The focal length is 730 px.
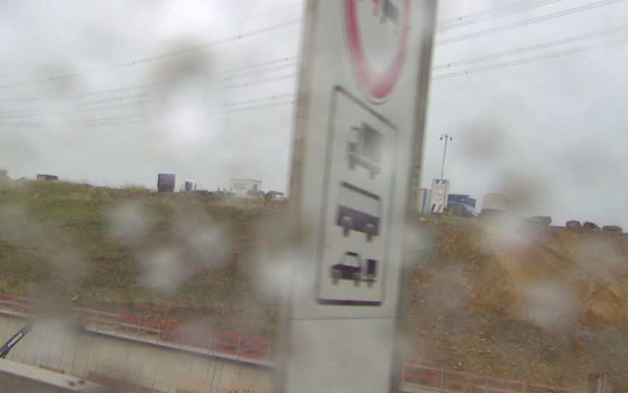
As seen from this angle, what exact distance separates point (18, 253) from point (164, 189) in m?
17.5

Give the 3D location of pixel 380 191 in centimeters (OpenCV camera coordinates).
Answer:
(24, -1, 277)

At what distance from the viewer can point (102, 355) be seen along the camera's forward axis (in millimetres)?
46452

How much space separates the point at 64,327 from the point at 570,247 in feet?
120

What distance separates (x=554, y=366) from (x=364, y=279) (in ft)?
129

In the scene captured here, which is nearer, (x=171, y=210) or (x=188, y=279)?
(x=188, y=279)

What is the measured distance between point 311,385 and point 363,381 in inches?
1479

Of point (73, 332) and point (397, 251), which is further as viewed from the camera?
point (73, 332)

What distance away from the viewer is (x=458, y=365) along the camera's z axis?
39.3 metres

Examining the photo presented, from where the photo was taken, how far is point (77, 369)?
47059mm

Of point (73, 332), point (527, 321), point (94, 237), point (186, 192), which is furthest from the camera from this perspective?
point (186, 192)

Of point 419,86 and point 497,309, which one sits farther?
point 497,309

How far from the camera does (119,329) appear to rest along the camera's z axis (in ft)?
150

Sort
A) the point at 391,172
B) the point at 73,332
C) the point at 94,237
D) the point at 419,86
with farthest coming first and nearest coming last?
the point at 94,237 > the point at 73,332 > the point at 419,86 > the point at 391,172

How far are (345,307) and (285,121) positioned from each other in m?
0.66

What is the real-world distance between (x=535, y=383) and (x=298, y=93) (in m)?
34.2

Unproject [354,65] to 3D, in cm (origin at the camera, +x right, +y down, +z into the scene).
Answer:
(12, -42, 255)

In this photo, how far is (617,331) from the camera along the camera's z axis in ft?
154

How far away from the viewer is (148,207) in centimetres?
6597

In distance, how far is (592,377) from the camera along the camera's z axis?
3529cm

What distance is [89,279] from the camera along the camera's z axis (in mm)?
56135

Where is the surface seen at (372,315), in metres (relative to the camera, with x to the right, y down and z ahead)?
(0.22, 0.45, 2.88)

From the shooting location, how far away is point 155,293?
170 ft
